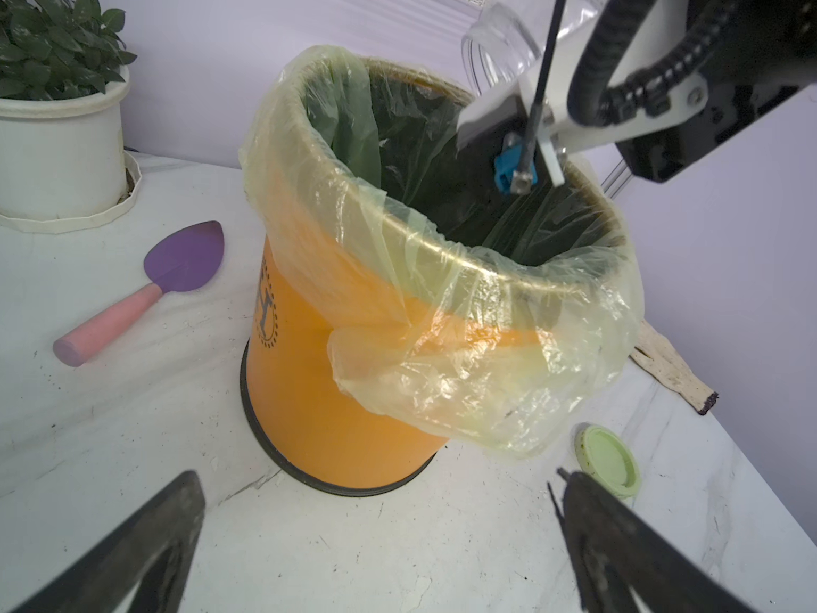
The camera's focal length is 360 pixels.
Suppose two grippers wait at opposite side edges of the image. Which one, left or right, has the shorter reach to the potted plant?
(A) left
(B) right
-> A
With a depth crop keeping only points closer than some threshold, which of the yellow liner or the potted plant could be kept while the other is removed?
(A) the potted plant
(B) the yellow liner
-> B
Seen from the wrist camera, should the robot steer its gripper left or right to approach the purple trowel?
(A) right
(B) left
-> B
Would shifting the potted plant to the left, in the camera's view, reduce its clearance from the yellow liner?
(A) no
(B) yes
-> A
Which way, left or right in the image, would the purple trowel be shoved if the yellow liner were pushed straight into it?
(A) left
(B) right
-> A
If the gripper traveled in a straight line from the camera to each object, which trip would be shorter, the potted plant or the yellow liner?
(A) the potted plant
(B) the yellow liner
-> B
